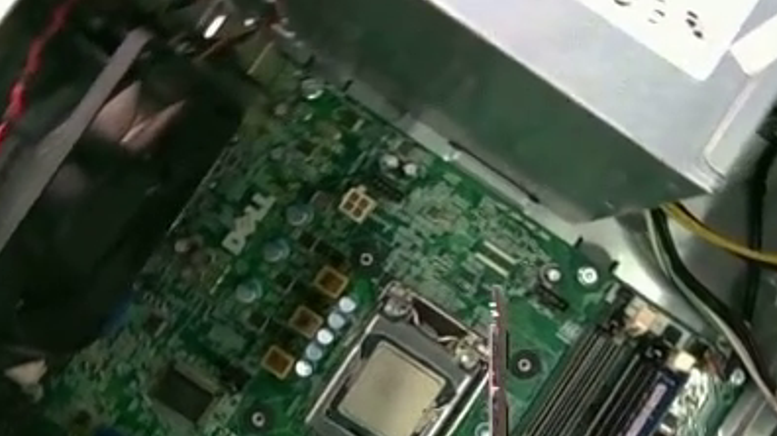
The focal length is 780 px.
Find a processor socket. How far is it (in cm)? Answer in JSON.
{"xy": [411, 374], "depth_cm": 30.1}
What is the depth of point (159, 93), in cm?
20.4
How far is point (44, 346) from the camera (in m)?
0.222
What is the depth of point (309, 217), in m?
0.305
